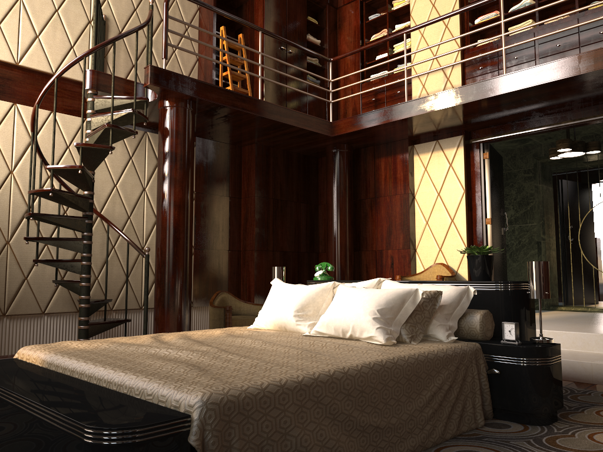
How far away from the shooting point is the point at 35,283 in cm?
440

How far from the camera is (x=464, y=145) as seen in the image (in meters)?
5.40

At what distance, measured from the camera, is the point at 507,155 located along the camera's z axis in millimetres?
6693

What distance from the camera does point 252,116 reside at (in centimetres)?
497

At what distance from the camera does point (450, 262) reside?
17.7 ft

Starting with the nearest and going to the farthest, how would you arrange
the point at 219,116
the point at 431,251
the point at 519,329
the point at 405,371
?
the point at 405,371, the point at 519,329, the point at 219,116, the point at 431,251

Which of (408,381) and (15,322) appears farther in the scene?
(15,322)

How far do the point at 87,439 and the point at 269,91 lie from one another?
5068 millimetres

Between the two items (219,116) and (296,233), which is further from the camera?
(296,233)

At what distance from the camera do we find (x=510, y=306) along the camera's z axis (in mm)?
2736

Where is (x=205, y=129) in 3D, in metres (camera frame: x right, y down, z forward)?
(-0.99, -1.00, 5.40)

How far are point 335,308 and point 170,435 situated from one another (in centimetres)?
136

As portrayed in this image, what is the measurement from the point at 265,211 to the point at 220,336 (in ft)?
11.2

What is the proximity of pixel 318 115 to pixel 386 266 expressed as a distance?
2.06 meters

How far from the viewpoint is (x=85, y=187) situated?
13.6 ft

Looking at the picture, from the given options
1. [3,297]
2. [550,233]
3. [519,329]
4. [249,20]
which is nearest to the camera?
[519,329]

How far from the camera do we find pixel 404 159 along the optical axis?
5773 mm

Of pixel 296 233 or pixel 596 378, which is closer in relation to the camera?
pixel 596 378

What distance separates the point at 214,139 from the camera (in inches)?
227

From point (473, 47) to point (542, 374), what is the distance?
4044 mm

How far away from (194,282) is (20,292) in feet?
5.57

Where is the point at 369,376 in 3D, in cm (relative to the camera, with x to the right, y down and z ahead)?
(24, 54, 186)

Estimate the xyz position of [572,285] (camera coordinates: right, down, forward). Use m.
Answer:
(3.30, 0.73, 6.35)
